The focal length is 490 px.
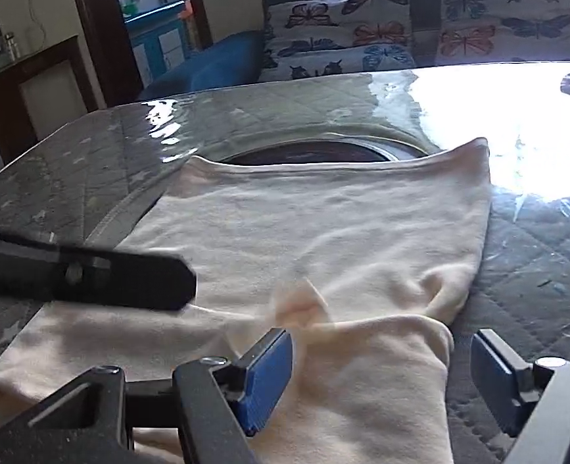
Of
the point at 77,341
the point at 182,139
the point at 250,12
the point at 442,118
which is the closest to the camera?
the point at 77,341

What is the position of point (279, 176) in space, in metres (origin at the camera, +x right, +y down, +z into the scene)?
(-0.006, -0.048, 0.425)

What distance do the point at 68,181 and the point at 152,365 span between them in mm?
416

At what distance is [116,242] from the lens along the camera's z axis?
1.347 ft

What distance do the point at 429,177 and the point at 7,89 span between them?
294.2 centimetres

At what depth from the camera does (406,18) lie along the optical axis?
1714 millimetres

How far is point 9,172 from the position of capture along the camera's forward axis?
0.729 meters

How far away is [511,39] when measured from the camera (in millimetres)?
1525

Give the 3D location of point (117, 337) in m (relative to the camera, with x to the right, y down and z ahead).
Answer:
(-0.097, 0.059, 0.264)

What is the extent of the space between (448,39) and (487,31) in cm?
15.5

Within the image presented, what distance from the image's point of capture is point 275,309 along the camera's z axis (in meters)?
0.267

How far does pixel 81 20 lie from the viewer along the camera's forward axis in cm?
252.7

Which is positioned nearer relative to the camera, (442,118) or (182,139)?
(442,118)

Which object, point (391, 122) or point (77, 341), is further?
point (391, 122)

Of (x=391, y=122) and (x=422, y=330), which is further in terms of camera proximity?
(x=391, y=122)

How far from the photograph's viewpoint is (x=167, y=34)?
3506 millimetres

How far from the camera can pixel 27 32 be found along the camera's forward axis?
2690mm

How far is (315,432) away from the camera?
0.607 feet

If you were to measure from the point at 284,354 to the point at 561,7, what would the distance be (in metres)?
1.832

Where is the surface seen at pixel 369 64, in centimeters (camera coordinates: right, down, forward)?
(29.2, -60.5, 167.1)

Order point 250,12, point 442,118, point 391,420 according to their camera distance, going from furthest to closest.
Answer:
1. point 250,12
2. point 442,118
3. point 391,420

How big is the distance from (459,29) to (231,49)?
2.874ft

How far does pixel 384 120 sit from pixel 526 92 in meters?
0.160
